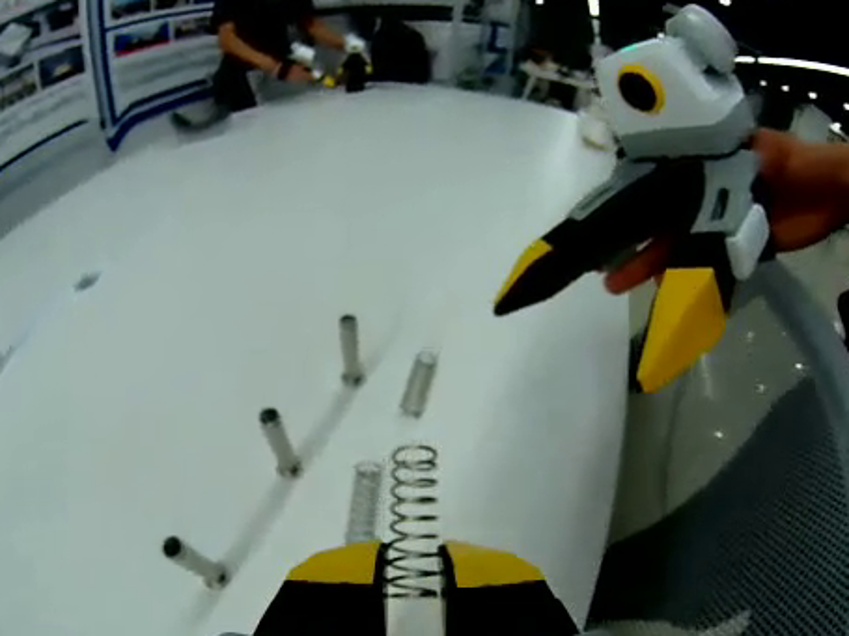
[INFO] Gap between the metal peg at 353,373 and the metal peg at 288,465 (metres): 0.071
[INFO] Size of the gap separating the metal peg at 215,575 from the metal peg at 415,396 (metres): 0.155
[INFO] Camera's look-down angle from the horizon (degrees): 41
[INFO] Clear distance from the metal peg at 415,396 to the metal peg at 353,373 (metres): 0.031
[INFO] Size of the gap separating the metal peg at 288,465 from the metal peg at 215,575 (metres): 0.069
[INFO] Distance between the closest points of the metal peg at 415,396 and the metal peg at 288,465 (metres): 0.079
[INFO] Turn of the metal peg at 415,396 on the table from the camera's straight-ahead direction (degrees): 12
